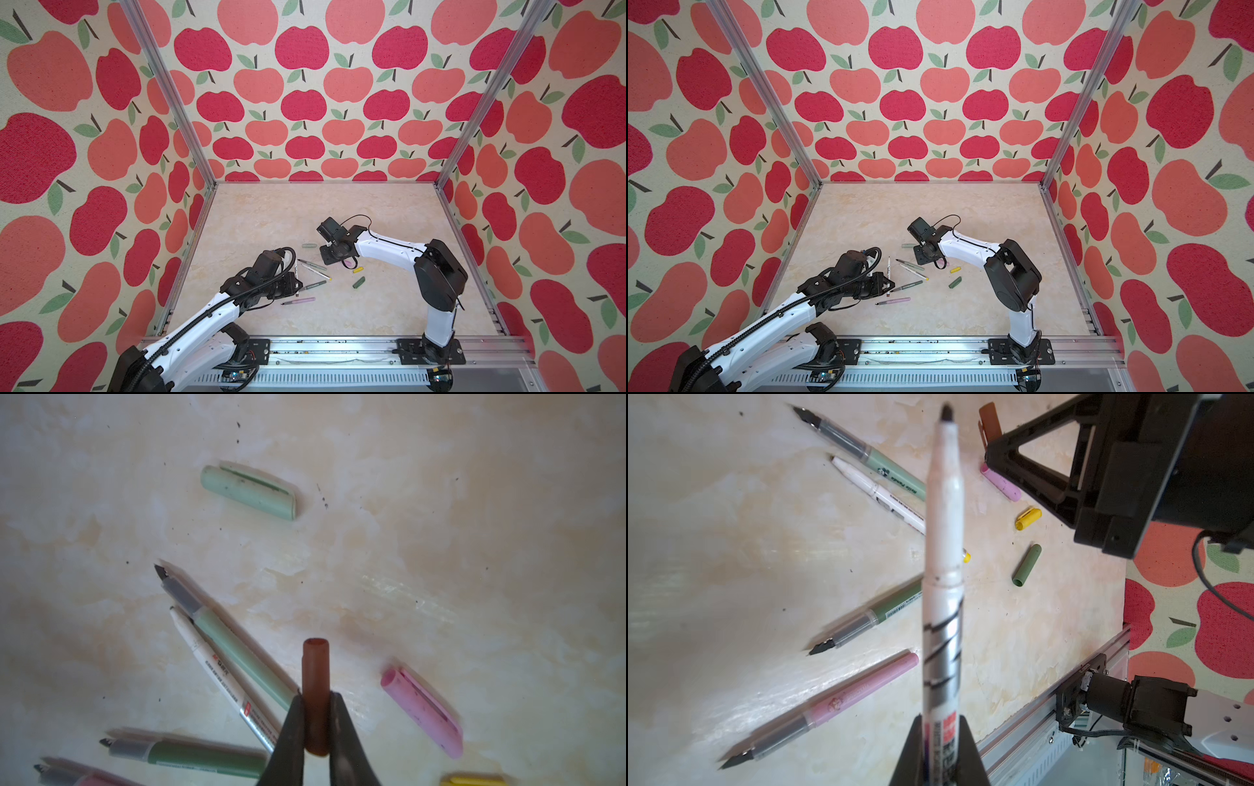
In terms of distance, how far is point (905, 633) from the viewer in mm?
194

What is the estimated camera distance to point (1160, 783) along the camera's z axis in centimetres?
67.4

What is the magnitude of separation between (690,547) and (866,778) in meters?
0.18

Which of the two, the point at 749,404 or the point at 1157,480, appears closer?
the point at 1157,480

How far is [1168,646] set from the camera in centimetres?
58.7

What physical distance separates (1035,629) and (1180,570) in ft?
1.58

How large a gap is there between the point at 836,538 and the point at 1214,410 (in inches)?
7.49

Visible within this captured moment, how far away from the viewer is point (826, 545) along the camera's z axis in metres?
0.15

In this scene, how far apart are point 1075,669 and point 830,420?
18.51 inches

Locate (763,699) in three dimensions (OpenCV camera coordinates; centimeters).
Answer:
(-10.1, 5.8, 13.6)

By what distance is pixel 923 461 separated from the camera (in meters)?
0.19

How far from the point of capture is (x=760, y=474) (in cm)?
12.8

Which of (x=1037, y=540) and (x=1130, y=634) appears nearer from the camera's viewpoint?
(x=1037, y=540)

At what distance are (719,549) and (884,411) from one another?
13.1cm

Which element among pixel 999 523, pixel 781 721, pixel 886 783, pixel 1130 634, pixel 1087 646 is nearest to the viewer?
pixel 781 721

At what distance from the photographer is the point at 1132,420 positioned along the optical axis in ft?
0.34

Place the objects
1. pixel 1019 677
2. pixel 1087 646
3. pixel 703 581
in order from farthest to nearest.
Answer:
pixel 1087 646, pixel 1019 677, pixel 703 581

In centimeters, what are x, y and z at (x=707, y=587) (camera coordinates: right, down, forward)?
(-11.6, -0.1, 11.8)

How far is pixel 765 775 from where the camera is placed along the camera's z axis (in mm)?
140

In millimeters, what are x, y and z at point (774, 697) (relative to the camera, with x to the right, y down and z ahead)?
(-97, 59, 140)

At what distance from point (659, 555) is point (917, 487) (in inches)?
5.66

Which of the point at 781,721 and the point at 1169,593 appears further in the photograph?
the point at 1169,593

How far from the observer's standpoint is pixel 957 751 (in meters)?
0.07
